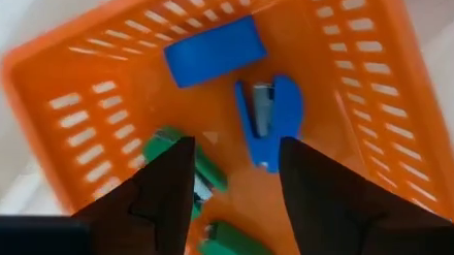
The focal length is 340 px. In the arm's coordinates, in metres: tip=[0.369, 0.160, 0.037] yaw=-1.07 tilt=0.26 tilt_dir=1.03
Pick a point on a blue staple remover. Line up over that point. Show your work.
Blue staple remover: at (269, 114)
Spot straight below the gripper: (239, 131)
Offset right in the picture ≈ 0.012 m
Offset up in the picture ≈ 0.007 m
Picture right, in the arm's axes = (cos(yaw), sin(yaw)) = (cos(-1.07), sin(-1.07)) = (0.480, -0.877)
Picture up, in the arm's axes = (-sin(yaw), cos(yaw)) = (0.877, 0.480)
Move = offset right * picture right + offset up * picture up = 0.012 * (0.480, -0.877) + 0.007 * (0.877, 0.480) = (0.012, -0.007) m
Goal = tip + move = (0.369, 0.160) + (0.012, -0.007) = (0.381, 0.153) m
Length of the move = sqrt(0.012^2 + (-0.007)^2) = 0.014 m
Lined up before moving (within 0.02 m)? 0.014 < 0.02, so yes
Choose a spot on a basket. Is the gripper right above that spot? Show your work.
Basket: at (357, 59)
Spot straight below the gripper: (239, 131)
Offset right in the picture ≈ 0.040 m
Offset up in the picture ≈ 0.029 m
Picture right, in the arm's axes = (cos(yaw), sin(yaw)) = (cos(-1.07), sin(-1.07)) = (0.480, -0.877)
Picture up, in the arm's axes = (-sin(yaw), cos(yaw)) = (0.877, 0.480)
Move = offset right * picture right + offset up * picture up = 0.040 * (0.480, -0.877) + 0.029 * (0.877, 0.480) = (0.045, -0.021) m
Goal = tip + move = (0.369, 0.160) + (0.045, -0.021) = (0.414, 0.139) m
Length of the move = sqrt(0.045^2 + (-0.021)^2) = 0.050 m
Lined up (within 0.02 m)? 0.050 >= 0.02, so no
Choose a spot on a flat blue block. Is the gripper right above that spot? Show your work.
Flat blue block: at (212, 51)
Spot straight below the gripper: (239, 131)
Offset right in the picture ≈ -0.010 m
Offset up in the picture ≈ 0.032 m
Picture right, in the arm's axes = (cos(yaw), sin(yaw)) = (cos(-1.07), sin(-1.07)) = (0.480, -0.877)
Picture up, in the arm's axes = (-sin(yaw), cos(yaw)) = (0.877, 0.480)
Move = offset right * picture right + offset up * picture up = -0.010 * (0.480, -0.877) + 0.032 * (0.877, 0.480) = (0.023, 0.024) m
Goal = tip + move = (0.369, 0.160) + (0.023, 0.024) = (0.392, 0.184) m
Length of the move = sqrt(0.023^2 + 0.024^2) = 0.033 m
Lined up (within 0.02 m)? 0.033 >= 0.02, so no
